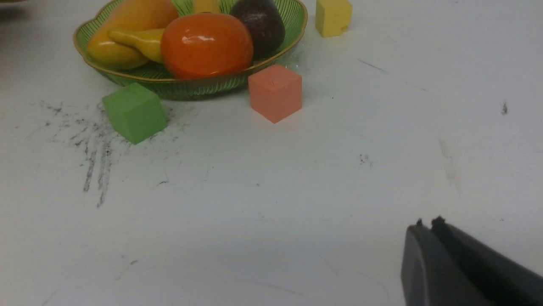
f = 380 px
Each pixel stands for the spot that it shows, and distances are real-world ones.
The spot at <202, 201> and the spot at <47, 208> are 4.5 inches apart.
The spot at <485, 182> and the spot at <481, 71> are 6.7 inches apart.
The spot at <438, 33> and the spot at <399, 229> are 12.3 inches apart.
